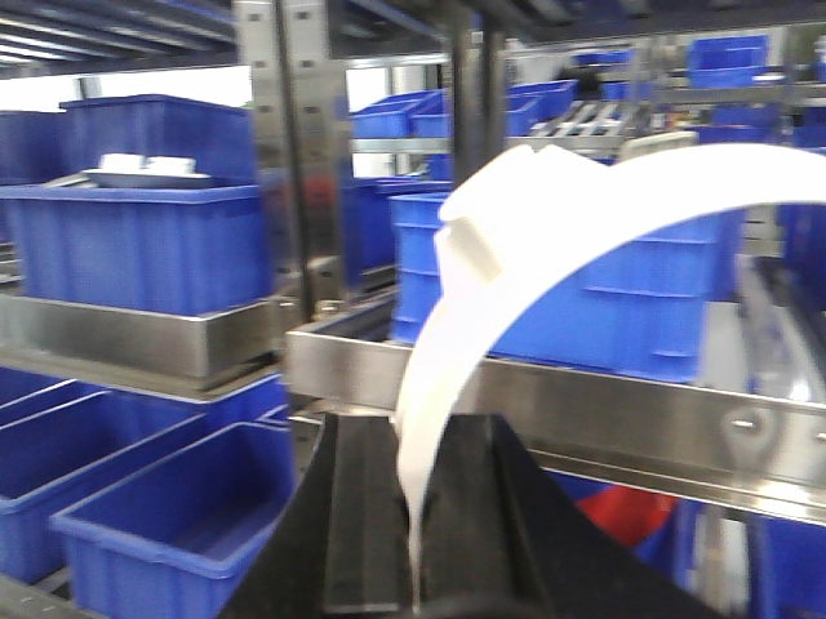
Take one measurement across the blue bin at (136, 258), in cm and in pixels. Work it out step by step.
True size ≈ 15.3 cm
Opposite edges: (136, 190), (136, 308)
Size in pixels = 308 - 190 = 118 px
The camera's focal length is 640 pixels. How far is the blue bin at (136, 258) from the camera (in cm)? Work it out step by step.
Distance from the camera = focal length * true size / size in pixels = 640 * 15.3 / 118 = 83.0 cm
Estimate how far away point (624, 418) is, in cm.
59.2
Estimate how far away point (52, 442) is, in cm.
141.8
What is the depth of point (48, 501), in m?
1.139
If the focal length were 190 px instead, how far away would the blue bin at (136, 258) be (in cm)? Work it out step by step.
Distance from the camera = focal length * true size / size in pixels = 190 * 15.3 / 118 = 24.6 cm
